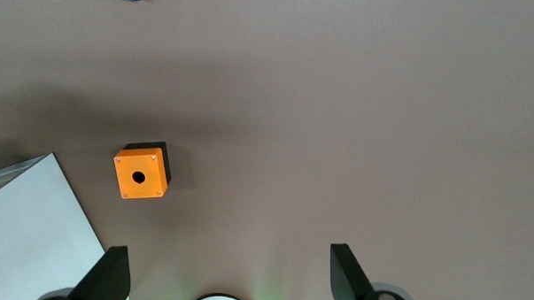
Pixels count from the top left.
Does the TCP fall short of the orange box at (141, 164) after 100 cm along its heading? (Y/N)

N.

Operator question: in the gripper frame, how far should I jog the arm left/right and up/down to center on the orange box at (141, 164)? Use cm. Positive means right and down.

-17, 5

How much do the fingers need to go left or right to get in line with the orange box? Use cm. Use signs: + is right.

-17

